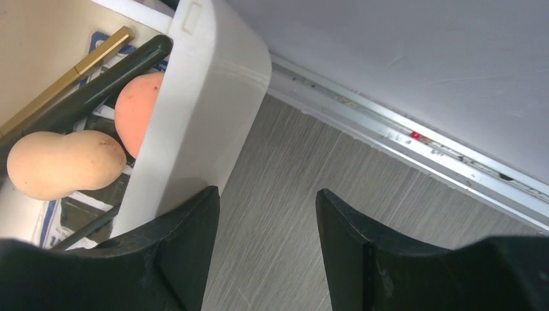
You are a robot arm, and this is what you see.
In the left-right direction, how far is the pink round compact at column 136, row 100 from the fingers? Left by 6.2 cm
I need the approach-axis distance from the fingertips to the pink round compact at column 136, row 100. About 2.7 cm
